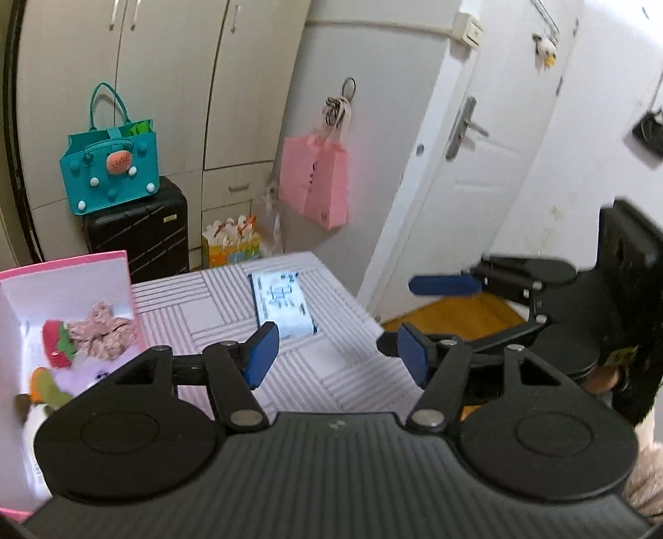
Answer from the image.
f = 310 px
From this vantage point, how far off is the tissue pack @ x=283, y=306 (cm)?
45.8
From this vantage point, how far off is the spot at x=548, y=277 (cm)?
18.9
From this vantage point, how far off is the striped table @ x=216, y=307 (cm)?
43.6
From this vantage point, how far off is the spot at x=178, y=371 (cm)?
8.6
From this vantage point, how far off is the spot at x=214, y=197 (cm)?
123.1
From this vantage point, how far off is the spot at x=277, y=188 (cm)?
132.7
